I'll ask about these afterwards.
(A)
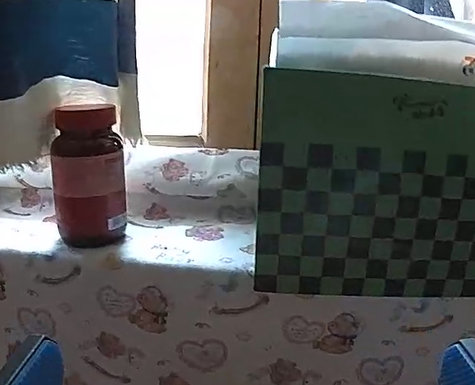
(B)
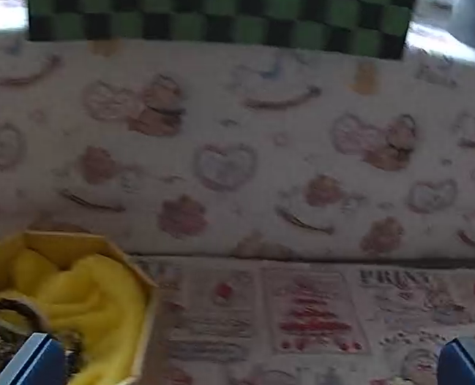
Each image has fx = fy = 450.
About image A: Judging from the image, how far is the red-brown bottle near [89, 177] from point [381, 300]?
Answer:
222 millimeters
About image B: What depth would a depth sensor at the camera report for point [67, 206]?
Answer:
261 millimeters
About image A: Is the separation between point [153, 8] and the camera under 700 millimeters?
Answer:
yes
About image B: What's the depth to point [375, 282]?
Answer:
281 millimeters
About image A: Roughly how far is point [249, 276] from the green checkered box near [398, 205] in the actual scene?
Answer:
109 millimeters
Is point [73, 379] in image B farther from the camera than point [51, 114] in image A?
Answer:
no
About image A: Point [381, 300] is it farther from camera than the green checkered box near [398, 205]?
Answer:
yes
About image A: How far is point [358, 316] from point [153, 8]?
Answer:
352 millimeters
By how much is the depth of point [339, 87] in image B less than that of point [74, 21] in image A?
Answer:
37 millimeters
